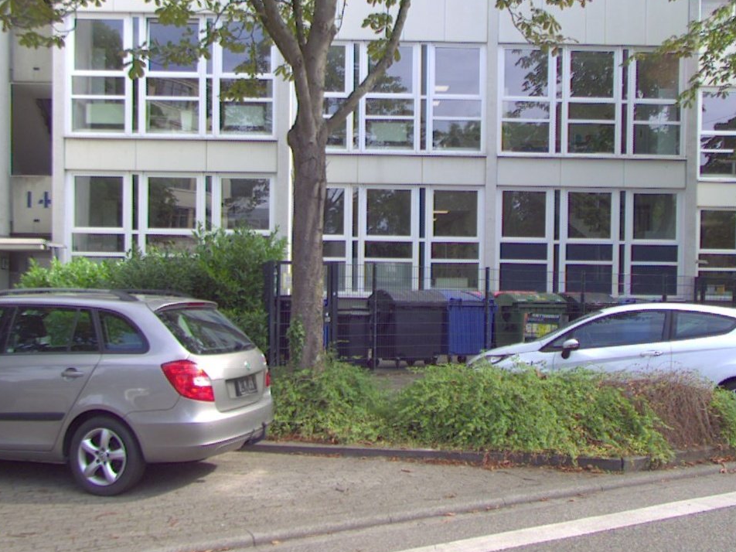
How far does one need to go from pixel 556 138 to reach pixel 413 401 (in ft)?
48.7

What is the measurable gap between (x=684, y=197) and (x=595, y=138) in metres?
4.44

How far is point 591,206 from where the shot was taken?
25387 millimetres

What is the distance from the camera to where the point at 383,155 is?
20558 mm

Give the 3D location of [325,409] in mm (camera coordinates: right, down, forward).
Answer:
(-438, 1328, 7869)

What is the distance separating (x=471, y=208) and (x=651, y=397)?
15.8 m

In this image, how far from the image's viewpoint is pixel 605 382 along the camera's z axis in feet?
25.3

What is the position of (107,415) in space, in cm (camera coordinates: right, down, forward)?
(-196, 101, 565)

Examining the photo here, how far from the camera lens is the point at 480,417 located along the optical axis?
279 inches

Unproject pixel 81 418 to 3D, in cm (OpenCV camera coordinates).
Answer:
(-220, 105, 580)

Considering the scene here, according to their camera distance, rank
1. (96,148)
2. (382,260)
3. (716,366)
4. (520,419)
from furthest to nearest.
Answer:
(382,260) → (96,148) → (716,366) → (520,419)

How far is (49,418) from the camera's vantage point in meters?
5.75

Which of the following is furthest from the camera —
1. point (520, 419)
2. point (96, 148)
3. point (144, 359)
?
point (96, 148)

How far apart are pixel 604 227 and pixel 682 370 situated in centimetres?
1831

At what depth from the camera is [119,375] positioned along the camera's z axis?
5595 mm

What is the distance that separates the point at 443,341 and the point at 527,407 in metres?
7.32

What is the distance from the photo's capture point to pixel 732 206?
27.4 meters

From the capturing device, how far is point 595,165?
2089 cm

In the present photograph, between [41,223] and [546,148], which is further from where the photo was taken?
[546,148]

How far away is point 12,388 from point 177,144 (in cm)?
1347

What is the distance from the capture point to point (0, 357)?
19.3 ft

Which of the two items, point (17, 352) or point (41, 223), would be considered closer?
point (17, 352)

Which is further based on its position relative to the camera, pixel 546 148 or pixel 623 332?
pixel 546 148
